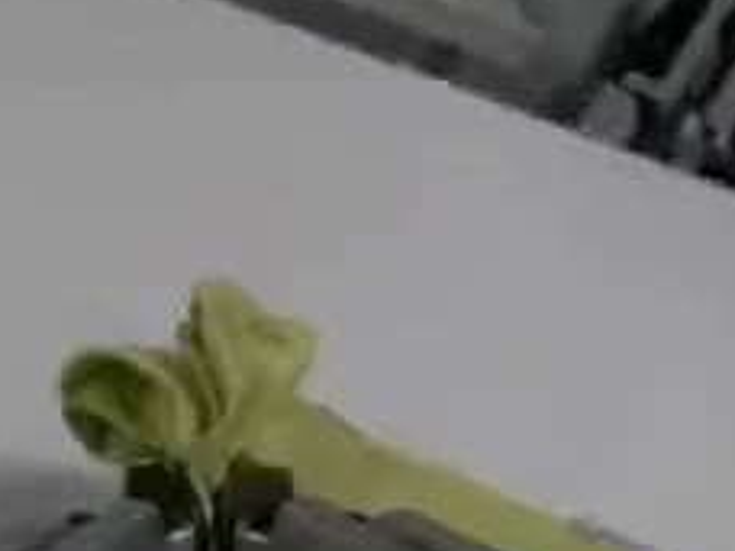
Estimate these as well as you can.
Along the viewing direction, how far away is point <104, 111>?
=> The camera is 44.3 cm from point <104, 111>.
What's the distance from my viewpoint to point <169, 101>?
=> About 47.6 cm from the camera.
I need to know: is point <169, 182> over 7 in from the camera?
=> yes
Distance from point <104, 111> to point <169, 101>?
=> Looks like 4.1 cm.
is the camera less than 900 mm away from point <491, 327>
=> yes
